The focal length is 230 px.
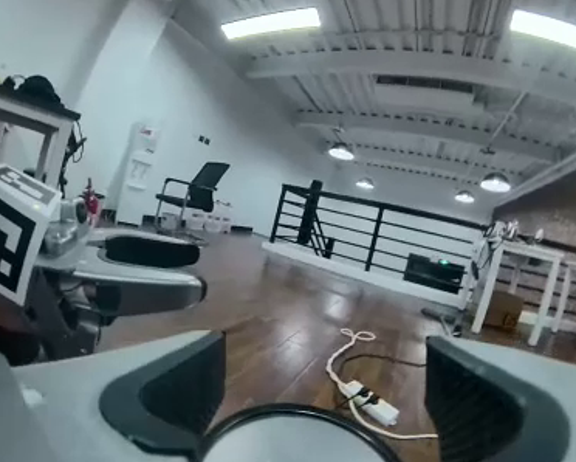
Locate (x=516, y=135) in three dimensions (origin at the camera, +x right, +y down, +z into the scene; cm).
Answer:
(397.1, -167.2, 273.2)

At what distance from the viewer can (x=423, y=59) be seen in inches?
81.63

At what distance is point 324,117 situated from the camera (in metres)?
4.498

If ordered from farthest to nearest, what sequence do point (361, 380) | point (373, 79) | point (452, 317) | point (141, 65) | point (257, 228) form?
1. point (257, 228)
2. point (373, 79)
3. point (141, 65)
4. point (452, 317)
5. point (361, 380)

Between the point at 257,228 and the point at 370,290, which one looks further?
the point at 257,228

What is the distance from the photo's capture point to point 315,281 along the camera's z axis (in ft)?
7.006

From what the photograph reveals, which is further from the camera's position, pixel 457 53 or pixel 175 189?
pixel 175 189

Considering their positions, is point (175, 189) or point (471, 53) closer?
point (471, 53)

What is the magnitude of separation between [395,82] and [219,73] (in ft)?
8.486

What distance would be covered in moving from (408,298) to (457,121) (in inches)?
131.69

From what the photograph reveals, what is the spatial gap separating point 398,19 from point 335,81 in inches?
63.56

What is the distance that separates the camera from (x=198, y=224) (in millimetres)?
3382

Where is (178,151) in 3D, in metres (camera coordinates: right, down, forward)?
(-1.505, -1.058, 2.992)

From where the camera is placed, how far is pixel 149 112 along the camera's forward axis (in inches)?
97.68

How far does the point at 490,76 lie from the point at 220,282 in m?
3.394

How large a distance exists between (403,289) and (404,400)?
190.8cm

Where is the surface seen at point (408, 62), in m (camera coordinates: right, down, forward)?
(1.388, -2.039, 2.170)

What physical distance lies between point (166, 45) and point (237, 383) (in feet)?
11.375

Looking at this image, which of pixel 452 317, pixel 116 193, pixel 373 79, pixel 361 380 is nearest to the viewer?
pixel 361 380

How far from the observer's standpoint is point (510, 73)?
157.0 centimetres

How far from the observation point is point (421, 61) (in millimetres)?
2084

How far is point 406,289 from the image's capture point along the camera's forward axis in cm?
234.7

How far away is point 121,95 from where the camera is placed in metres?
2.027
